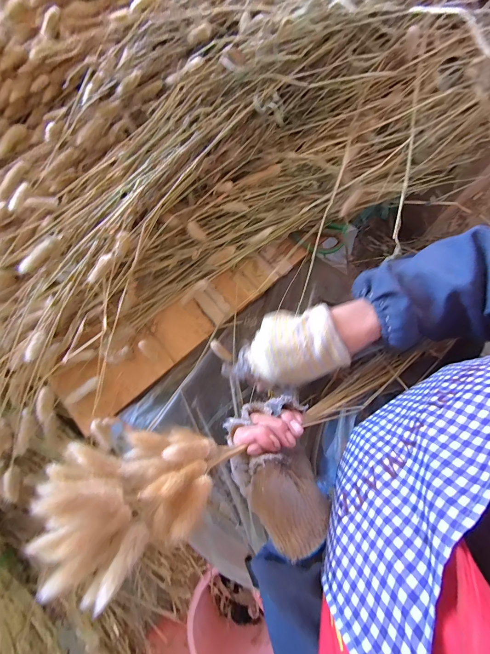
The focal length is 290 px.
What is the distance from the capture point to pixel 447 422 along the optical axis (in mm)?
207

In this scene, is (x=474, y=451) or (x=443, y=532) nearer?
(x=443, y=532)

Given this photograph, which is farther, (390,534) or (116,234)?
(116,234)

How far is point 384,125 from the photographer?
0.407 metres

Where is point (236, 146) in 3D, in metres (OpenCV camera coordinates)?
(-0.012, -0.241, 0.387)

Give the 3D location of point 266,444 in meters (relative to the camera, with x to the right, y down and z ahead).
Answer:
(0.020, 0.110, 0.272)

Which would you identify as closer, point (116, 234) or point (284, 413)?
point (284, 413)

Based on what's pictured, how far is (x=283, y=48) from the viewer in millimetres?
353

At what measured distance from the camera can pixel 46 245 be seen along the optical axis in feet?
1.216

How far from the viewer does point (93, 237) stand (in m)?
0.361

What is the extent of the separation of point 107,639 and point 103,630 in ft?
0.047

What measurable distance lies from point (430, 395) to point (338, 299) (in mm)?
220

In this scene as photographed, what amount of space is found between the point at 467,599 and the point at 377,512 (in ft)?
0.248

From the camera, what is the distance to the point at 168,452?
0.696 feet

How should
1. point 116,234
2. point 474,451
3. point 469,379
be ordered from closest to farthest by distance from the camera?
point 474,451 < point 469,379 < point 116,234

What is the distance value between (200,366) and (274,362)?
128 mm

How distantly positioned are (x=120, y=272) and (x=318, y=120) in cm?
36.2

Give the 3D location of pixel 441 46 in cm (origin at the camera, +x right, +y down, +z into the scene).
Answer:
(28.0, -39.9, 41.3)

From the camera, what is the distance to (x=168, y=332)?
42.6 centimetres

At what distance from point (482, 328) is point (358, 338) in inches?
5.28

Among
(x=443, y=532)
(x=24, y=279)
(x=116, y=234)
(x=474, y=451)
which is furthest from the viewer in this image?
(x=24, y=279)

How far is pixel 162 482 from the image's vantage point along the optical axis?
22.3cm

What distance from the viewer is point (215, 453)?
0.843 feet
